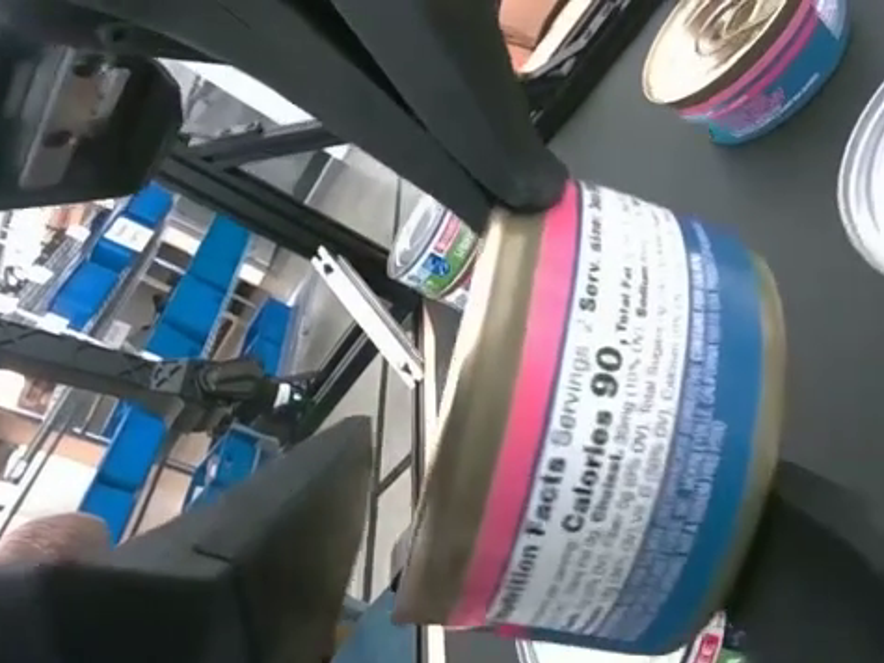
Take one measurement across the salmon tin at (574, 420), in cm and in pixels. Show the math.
Physical size ≈ 4.3 cm
Edges: (446, 391), (772, 466)
Size in pixels = √((772 − 446)² + (466 − 391)²) = 335 px
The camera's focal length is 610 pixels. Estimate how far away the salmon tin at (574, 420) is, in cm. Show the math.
Distance = focal length × physical size / size in pixels = 610 × 4.3 / 335 = 7.8 cm
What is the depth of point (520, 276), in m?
0.078
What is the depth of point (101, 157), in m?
0.145
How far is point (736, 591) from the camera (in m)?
0.085
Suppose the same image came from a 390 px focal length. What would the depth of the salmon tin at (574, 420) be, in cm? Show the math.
Distance = focal length × physical size / size in pixels = 390 × 4.3 / 335 = 5.0 cm
